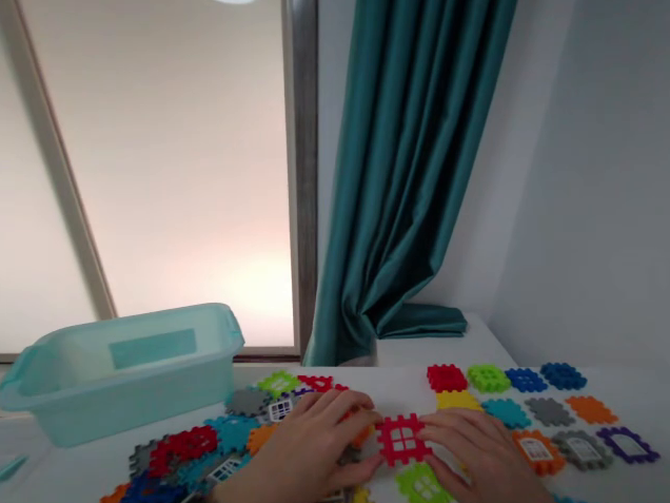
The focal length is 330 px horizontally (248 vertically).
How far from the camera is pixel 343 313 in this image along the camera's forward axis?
1.14 meters

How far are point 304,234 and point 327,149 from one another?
37.2 cm

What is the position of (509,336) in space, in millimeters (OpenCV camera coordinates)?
(669, 432, 1216)

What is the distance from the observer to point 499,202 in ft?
3.43

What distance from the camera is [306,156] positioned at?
3.183 feet

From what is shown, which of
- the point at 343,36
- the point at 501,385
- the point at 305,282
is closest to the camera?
the point at 501,385

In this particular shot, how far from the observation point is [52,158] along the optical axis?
3.565ft

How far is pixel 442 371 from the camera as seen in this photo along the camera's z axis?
0.53 meters

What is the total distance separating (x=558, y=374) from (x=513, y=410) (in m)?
0.13

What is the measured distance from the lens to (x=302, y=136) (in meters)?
0.95

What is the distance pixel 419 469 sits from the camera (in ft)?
1.30

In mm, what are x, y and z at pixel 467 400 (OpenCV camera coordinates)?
(188, 279, 462)

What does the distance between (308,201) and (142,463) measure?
2.768 feet

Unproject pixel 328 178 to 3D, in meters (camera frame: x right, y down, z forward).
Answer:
(-0.018, -0.301, 1.018)

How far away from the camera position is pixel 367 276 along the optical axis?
103.5 cm

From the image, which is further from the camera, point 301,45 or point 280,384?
point 301,45

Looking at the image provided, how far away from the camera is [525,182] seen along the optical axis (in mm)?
996

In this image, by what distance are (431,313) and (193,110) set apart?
141.0cm

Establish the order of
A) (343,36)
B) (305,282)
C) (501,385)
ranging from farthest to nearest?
(305,282) > (343,36) > (501,385)

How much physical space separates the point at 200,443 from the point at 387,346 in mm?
699

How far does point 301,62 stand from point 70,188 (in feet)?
2.97
